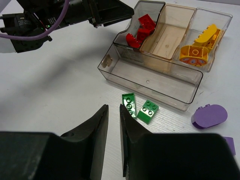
the amber bin located at [167, 37] offset left or right of the gripper (cm; use signs: + is right): +14.1
forward reach from the gripper tips to the amber bin located at [167, 37] (cm): 30.7
